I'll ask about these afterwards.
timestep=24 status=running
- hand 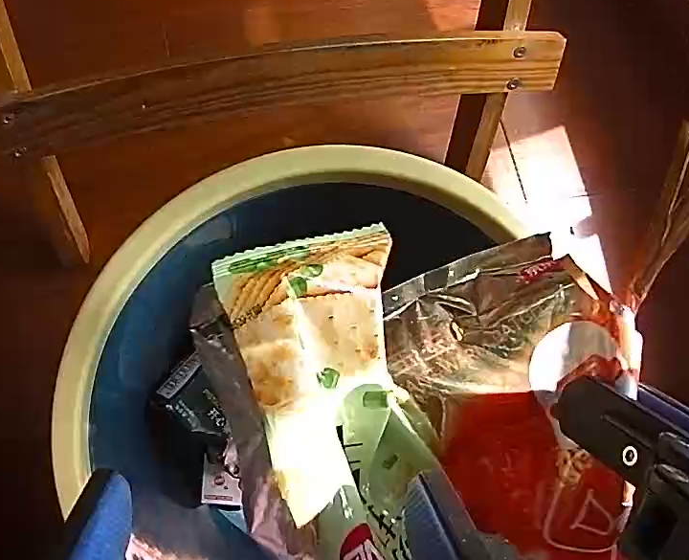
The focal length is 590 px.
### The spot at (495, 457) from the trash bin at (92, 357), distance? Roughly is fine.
about 153 mm

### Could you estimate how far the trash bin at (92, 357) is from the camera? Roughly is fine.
about 213 mm

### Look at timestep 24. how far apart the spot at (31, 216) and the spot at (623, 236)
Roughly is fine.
about 566 mm

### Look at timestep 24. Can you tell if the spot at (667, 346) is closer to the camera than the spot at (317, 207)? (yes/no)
no

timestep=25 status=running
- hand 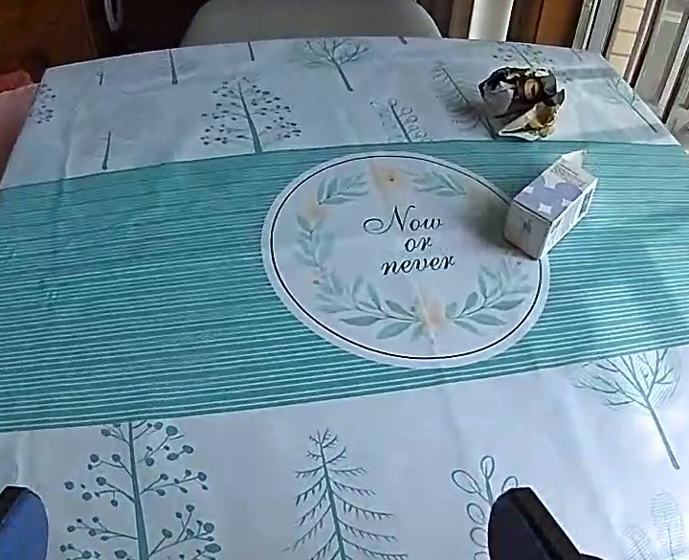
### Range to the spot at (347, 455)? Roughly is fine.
about 312 mm

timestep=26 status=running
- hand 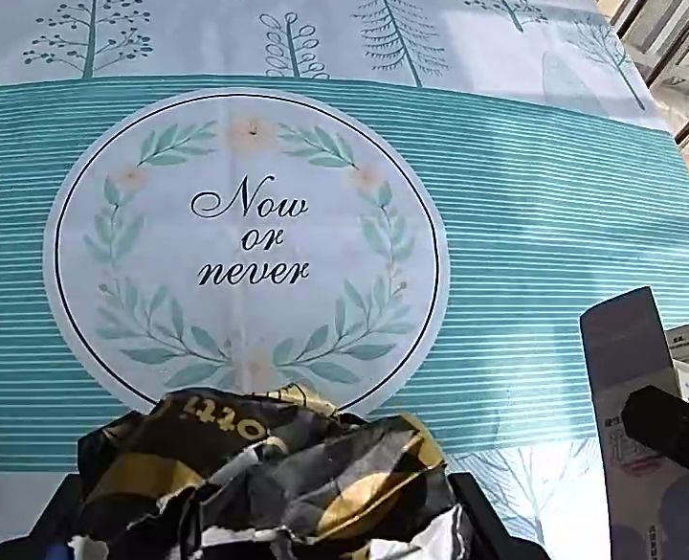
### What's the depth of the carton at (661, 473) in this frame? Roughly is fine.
about 175 mm

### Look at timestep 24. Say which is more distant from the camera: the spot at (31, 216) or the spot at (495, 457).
the spot at (31, 216)

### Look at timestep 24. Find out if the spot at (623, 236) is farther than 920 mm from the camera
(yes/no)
no

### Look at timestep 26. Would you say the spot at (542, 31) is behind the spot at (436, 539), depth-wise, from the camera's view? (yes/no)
yes

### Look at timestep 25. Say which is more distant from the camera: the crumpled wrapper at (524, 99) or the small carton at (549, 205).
the crumpled wrapper

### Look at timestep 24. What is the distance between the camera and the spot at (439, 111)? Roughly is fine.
about 544 mm

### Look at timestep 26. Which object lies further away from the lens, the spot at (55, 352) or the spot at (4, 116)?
the spot at (4, 116)

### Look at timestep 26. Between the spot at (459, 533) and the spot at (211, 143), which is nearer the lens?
the spot at (459, 533)

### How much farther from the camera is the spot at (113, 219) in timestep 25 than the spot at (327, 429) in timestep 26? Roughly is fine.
318 mm

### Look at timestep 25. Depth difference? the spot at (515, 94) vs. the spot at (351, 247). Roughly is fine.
about 87 mm

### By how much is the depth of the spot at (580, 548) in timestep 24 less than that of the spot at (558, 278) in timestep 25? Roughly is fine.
257 mm

